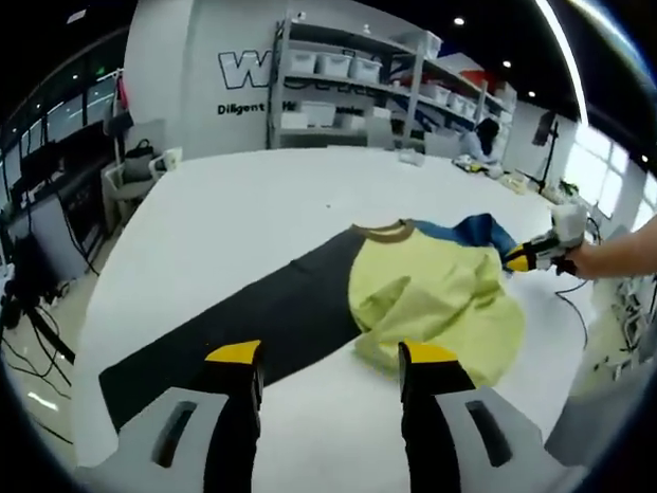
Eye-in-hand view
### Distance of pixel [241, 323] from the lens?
It's roughly 0.23 m from the lens.

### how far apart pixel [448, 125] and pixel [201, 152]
Roughly 3.78 m in a straight line.

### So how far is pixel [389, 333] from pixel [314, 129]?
Roughly 2.14 m in a straight line.

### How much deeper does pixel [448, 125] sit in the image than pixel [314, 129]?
Approximately 1.11 m.

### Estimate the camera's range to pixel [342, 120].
The depth is 2.34 m.

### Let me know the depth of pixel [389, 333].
Pixel [389, 333] sits about 0.20 m away.

